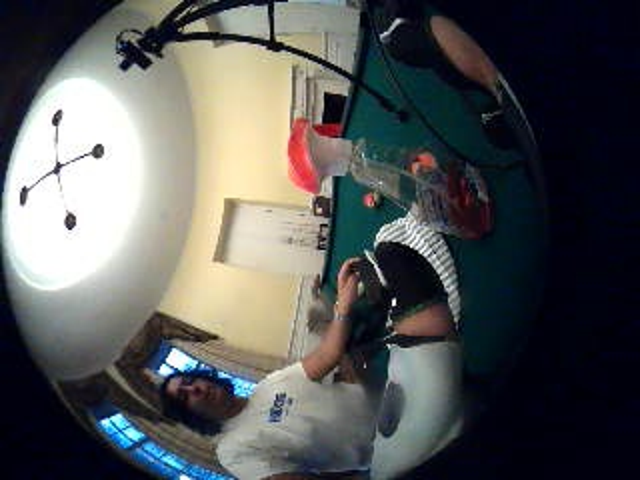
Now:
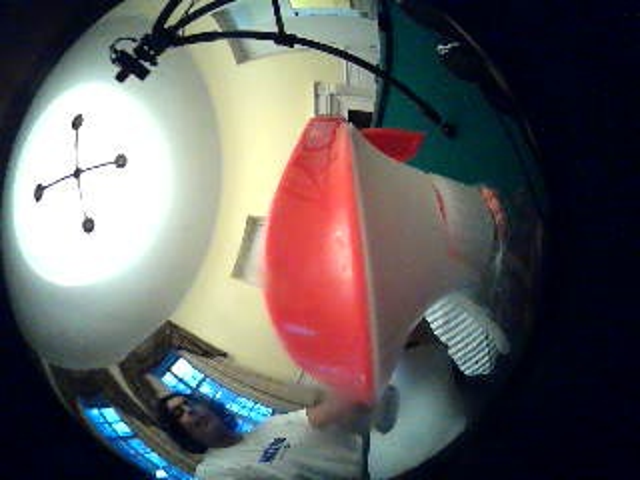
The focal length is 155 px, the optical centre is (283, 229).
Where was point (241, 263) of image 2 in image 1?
[222, 246]
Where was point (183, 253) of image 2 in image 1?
[163, 240]
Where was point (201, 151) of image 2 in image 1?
[176, 135]
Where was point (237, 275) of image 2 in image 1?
[219, 258]
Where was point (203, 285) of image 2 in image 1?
[186, 271]
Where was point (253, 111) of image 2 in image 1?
[229, 93]
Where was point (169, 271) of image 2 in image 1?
[151, 260]
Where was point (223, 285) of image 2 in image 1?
[206, 268]
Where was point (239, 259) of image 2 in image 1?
[219, 242]
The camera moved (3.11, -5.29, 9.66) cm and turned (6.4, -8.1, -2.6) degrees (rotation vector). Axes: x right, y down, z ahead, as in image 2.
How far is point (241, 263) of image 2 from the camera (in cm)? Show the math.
Match in image 1: (222, 246)
Lens distortion: small
With the camera's turn undone = (222, 246) rotated by (-6.4, 8.1, 2.6) degrees = (244, 260)
Disparity in x = 244 - 241 = 3 px, too small to triangulate
Depth: about 341.1 cm
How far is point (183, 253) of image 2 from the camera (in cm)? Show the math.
Match in image 1: (163, 240)
Lens distortion: too large to triangulate
Depth: about 312.2 cm
